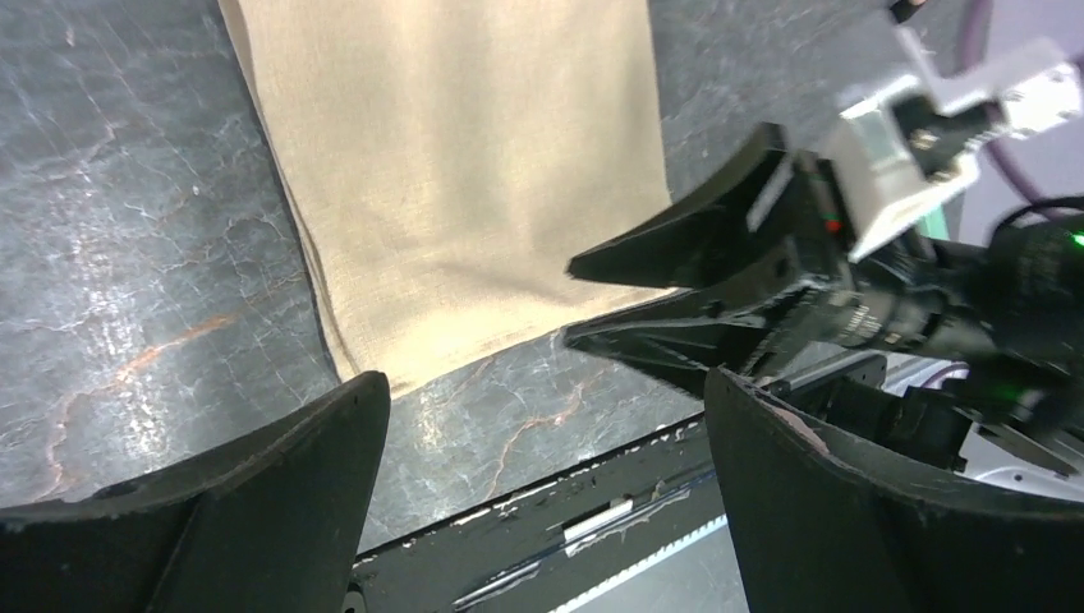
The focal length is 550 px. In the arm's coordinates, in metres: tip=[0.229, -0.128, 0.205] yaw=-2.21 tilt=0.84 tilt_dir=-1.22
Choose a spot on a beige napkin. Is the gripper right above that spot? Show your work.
Beige napkin: at (460, 111)
Spot straight below the gripper: (366, 283)
Offset right in the image ≈ 0.060 m
Offset up in the image ≈ 0.095 m
Image right, in the arm's axes = (cos(yaw), sin(yaw)) = (cos(-2.21), sin(-2.21)) = (-0.597, -0.803)
Image up, in the arm's axes = (-sin(yaw), cos(yaw)) = (0.803, -0.597)
Move = offset right · image right + offset up · image up = 0.060 · (-0.597, -0.803) + 0.095 · (0.803, -0.597) = (0.040, -0.105) m
Goal = tip + move = (0.229, -0.128) + (0.040, -0.105) = (0.269, -0.233) m
Length of the move = √(0.040² + (-0.105)²) = 0.112 m
Lined up (within 0.02 m)? 0.112 ≥ 0.02, so no
